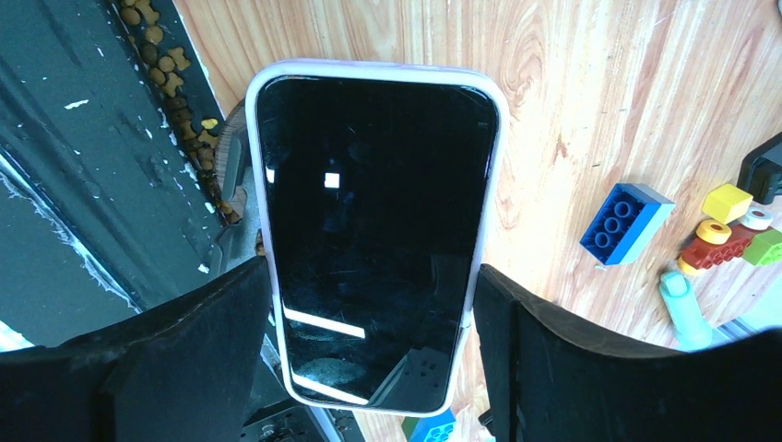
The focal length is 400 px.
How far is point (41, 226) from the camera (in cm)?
17.8
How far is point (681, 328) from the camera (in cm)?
52.3
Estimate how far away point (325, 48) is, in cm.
18.1
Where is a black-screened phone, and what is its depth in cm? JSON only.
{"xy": [369, 211], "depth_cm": 12.7}
